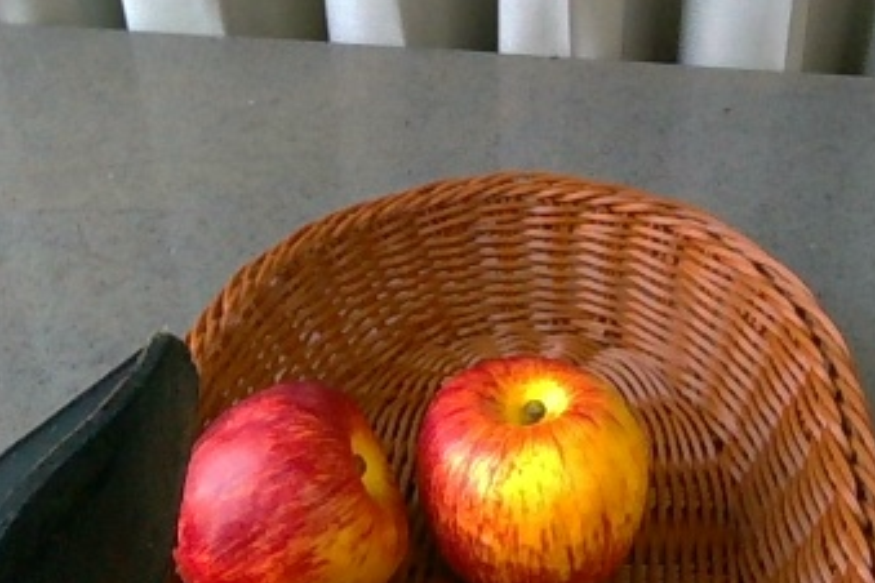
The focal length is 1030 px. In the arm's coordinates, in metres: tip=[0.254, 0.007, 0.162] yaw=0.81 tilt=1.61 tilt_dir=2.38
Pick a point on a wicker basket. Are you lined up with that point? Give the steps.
Wicker basket: pixel (765, 566)
Spot straight below the gripper: below the image
Gap right in the image: about 0.077 m
Gap up in the image: about 0.145 m
Image right, in the arm's axes = (cos(yaw), sin(yaw)) = (cos(0.81), sin(0.81)) = (0.689, 0.724)
Image up, in the arm's axes = (-sin(yaw), cos(yaw)) = (-0.724, 0.689)
Move = gap right * image right + gap up * image up = 0.077 * (0.689, 0.724) + 0.145 * (-0.724, 0.689) = (-0.052, 0.156) m
Goal = tip + move = (0.254, 0.007) + (-0.052, 0.156) = (0.202, 0.163) m
Length of the move = sqrt((-0.052)^2 + 0.156^2) = 0.164 m
Lined up (within 0.02 m)? 0.164 >= 0.02, so no
